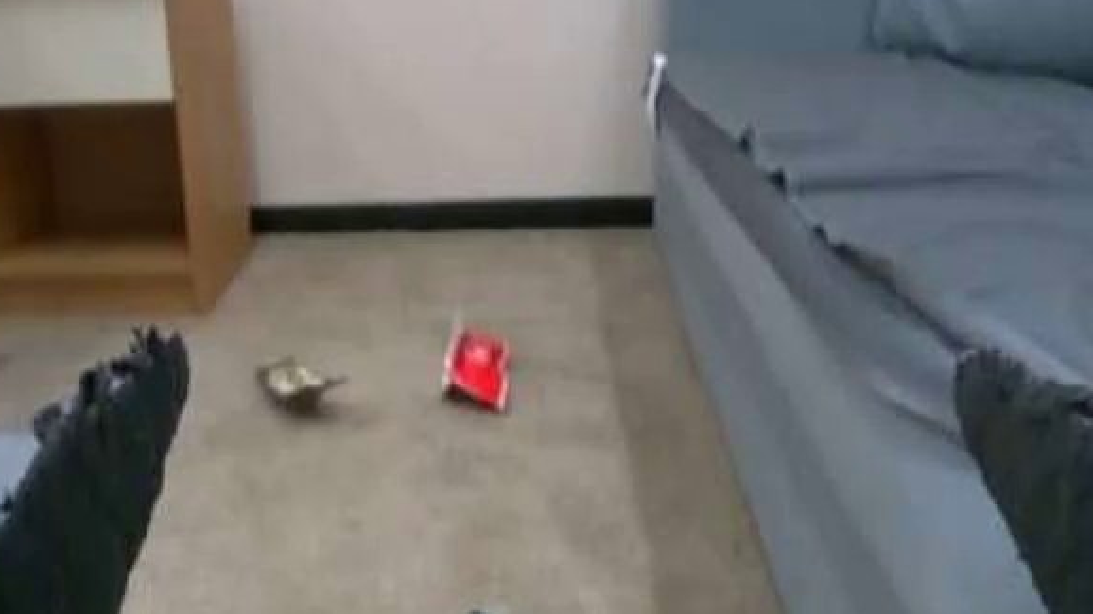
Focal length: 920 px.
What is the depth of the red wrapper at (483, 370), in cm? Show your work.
True span ≈ 9.6 cm
Opposite edges: (444, 360), (510, 378)
Span in the image = √((510 − 444)² + (378 − 360)²) = 68 px
Depth = focal length × true span / span in the image = 920 × 9.6 / 68 = 129.9 cm
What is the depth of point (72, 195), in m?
1.828
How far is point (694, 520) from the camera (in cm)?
106.1
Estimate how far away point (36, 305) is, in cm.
159.8
